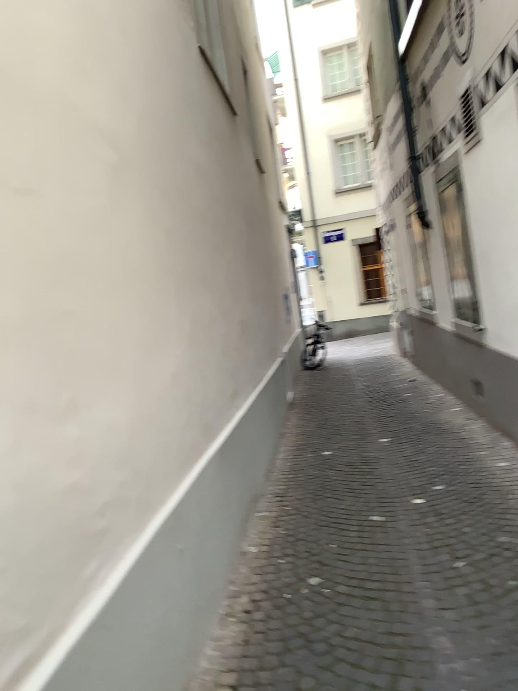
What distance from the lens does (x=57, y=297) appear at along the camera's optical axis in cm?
169

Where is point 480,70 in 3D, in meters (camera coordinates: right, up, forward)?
(1.62, 2.01, 4.25)

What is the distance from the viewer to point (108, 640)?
1.65 m

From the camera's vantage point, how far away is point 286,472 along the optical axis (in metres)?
4.88

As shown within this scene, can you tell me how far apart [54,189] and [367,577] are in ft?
7.91

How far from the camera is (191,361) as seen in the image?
121 inches

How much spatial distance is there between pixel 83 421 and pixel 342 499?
2.81 metres

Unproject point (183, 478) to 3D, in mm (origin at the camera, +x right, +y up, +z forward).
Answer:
(-350, -614, 2635)

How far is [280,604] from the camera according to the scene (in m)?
2.81

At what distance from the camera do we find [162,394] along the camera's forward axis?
2510 mm

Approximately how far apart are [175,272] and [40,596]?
1.81 m

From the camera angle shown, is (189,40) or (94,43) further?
(189,40)

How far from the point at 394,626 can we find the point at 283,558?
88cm

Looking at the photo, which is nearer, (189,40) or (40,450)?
(40,450)

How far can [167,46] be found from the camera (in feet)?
11.1

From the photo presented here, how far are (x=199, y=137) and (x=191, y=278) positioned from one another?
1241 millimetres

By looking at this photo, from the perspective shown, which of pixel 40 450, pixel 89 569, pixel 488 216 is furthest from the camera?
pixel 488 216

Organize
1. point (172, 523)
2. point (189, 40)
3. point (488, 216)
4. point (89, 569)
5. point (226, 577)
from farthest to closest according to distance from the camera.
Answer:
point (488, 216)
point (189, 40)
point (226, 577)
point (172, 523)
point (89, 569)

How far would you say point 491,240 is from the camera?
4.72m

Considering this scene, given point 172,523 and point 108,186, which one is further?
point 172,523

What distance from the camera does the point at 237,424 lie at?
394 centimetres

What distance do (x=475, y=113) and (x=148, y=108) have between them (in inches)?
116

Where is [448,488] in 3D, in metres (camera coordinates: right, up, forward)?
(1.33, -1.03, 4.08)
